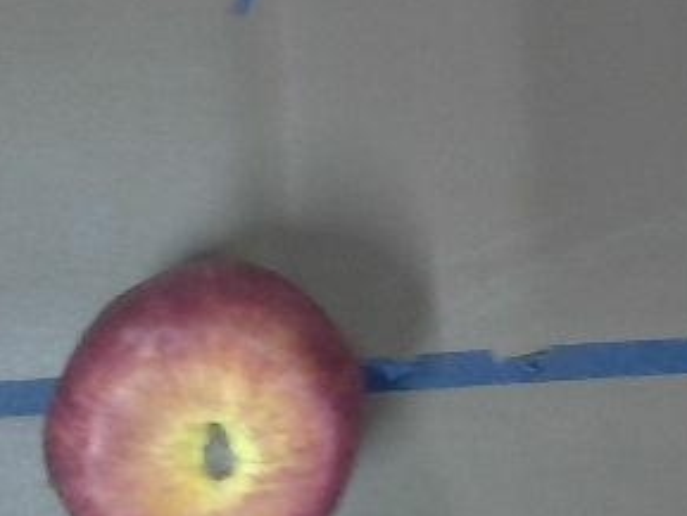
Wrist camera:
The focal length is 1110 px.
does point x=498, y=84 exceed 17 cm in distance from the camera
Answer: Yes.
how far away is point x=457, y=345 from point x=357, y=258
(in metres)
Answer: Approximately 0.036 m.
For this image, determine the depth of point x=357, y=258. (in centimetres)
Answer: Approximately 29.9 cm.
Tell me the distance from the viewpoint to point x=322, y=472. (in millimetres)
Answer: Approximately 249 mm.
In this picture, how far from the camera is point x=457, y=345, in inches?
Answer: Approximately 11.8 in.
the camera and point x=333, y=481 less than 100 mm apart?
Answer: No.
